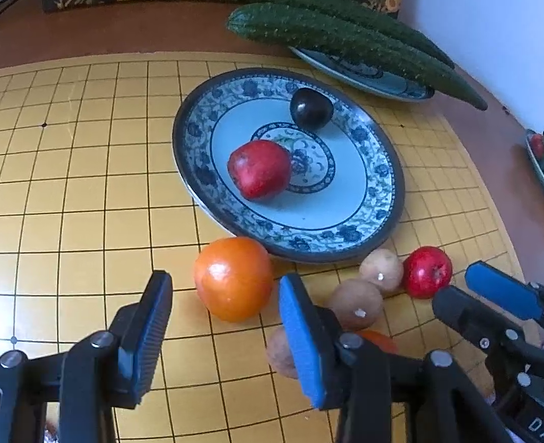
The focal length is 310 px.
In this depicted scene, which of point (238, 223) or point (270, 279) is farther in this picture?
point (238, 223)

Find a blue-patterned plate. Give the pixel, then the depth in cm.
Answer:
(338, 228), 17.6 cm

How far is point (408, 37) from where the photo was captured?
0.285 meters

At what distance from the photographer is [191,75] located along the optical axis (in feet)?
0.698

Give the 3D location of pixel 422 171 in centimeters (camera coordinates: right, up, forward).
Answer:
(12.6, 3.8, 23.5)

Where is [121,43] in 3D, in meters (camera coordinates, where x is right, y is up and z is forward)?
(-0.128, 0.156, 0.219)

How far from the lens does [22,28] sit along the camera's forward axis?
202 millimetres

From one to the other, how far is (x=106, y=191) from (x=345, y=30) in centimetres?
21.2

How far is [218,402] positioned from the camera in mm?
120

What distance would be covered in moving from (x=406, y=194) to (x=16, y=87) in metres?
0.308

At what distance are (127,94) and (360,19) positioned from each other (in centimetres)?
25.2

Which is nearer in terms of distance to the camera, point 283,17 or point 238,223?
point 238,223

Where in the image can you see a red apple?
(429, 270)

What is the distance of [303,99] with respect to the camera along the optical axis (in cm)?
19.1

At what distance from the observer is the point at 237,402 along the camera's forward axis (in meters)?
0.122

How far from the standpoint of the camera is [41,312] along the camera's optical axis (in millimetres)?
111

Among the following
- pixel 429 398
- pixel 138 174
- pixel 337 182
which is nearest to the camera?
pixel 429 398

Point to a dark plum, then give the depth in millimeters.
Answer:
[309, 106], 191 millimeters

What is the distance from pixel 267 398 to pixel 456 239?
0.177m

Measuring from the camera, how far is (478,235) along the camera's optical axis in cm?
22.2
